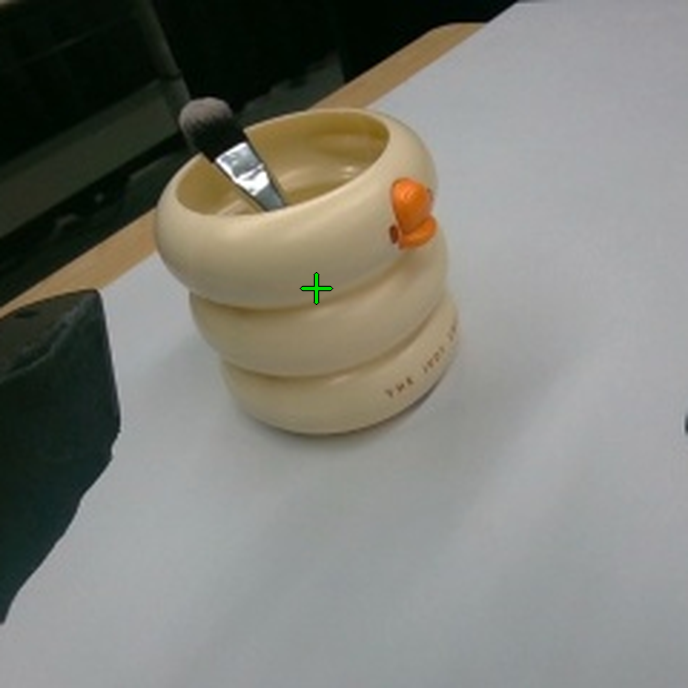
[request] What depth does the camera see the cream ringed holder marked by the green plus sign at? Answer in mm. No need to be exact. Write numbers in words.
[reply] One hundred ninety-seven millimetres.
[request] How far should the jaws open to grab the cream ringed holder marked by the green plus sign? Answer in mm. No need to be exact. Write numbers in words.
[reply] Ninety millimetres.
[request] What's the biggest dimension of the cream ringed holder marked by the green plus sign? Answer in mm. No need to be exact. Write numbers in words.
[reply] One hundred twenty-seven millimetres.
